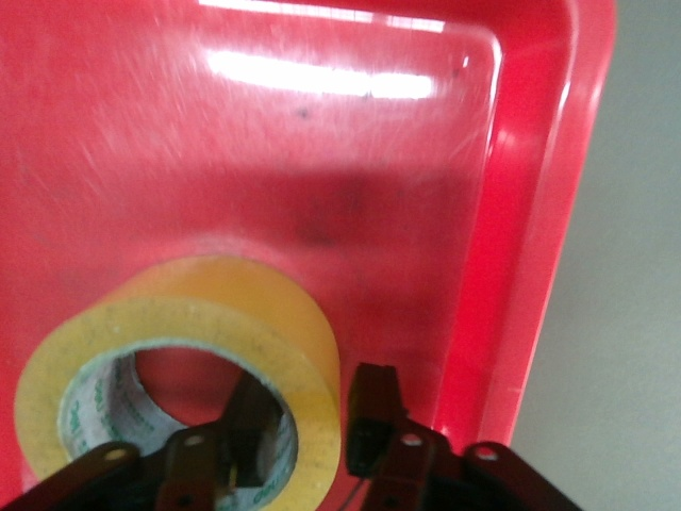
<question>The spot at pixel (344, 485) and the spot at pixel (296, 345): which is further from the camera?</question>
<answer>the spot at pixel (344, 485)</answer>
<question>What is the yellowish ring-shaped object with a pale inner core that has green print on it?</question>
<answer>It is a roll of packing tape.</answer>
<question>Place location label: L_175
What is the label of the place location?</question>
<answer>L_175</answer>
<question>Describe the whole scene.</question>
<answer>A roll of yellowish tape sits in a shiny red tray, with a black gripper reaching in from the bottom of the view and one of its jaws at the roll's hollow center. Bright light reflects off the tray, and a plain grey surface is visible to the right.</answer>
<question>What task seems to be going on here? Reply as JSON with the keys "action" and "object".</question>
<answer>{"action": "gripping", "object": "roll of tape"}</answer>
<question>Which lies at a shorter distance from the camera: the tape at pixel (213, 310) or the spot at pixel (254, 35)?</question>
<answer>the tape at pixel (213, 310)</answer>
